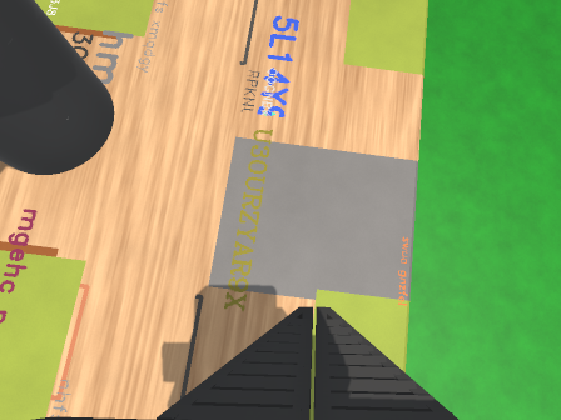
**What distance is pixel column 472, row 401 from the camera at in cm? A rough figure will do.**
80 cm

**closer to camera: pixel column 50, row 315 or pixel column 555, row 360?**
Pixel column 50, row 315

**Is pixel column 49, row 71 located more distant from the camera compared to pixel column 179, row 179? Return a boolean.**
False

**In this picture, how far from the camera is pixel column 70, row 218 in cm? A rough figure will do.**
27 cm

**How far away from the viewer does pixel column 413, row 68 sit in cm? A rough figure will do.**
29 cm

